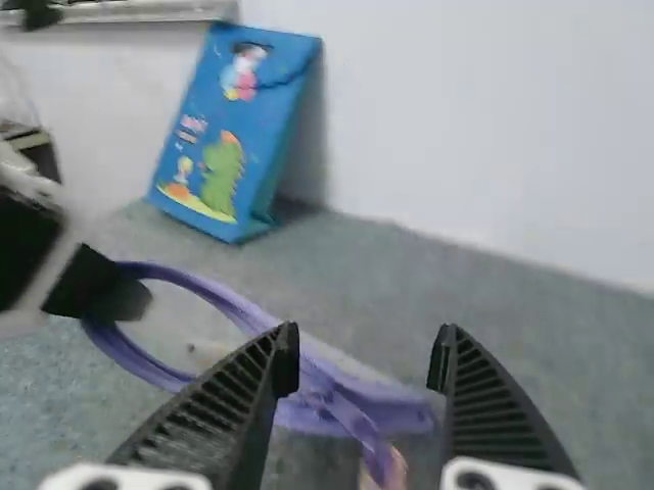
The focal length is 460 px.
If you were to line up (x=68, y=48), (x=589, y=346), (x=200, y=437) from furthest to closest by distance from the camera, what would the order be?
(x=68, y=48) → (x=589, y=346) → (x=200, y=437)

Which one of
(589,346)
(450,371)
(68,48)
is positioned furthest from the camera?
(68,48)

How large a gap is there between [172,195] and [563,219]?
48.0 cm

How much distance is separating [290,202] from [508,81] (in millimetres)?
314

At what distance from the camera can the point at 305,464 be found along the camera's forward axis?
11.45 inches

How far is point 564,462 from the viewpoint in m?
0.08

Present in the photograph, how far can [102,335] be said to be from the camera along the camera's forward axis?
0.18 metres

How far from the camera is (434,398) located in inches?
13.03

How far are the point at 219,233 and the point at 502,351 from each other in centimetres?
34.2

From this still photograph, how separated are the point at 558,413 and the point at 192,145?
1.749ft

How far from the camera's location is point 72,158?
122.8 cm

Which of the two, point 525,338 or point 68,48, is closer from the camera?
point 525,338

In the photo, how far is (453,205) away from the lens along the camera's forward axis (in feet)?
1.75

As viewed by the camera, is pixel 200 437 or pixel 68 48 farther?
pixel 68 48

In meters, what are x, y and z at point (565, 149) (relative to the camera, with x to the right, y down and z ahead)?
(0.217, -0.091, 0.439)

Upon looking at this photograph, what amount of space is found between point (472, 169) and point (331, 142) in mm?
198

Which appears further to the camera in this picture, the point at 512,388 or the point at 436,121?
the point at 436,121

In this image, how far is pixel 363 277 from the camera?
1.537 ft

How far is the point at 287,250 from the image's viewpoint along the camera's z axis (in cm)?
52.1

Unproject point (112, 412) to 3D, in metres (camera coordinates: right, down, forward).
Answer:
(-0.161, 0.121, 0.333)

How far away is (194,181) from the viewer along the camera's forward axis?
60.8cm

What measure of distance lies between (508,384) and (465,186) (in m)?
0.44

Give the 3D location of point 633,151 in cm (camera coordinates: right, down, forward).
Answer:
(25.9, -8.2, 40.5)
